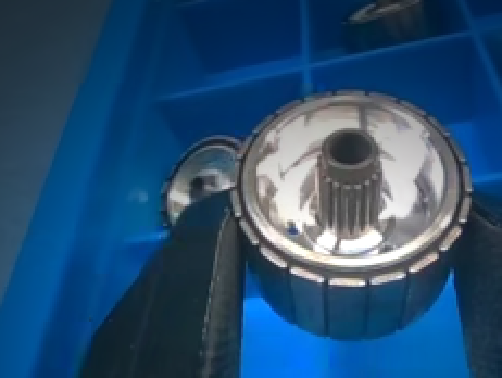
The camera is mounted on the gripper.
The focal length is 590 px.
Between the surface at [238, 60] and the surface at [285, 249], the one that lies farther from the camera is the surface at [238, 60].
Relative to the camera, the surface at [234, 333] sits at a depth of 8 cm.
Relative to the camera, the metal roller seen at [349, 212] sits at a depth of 9 cm.
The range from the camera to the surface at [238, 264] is 9 cm.
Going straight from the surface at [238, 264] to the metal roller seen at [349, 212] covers 2 cm.
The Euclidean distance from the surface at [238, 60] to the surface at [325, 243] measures 16 cm.
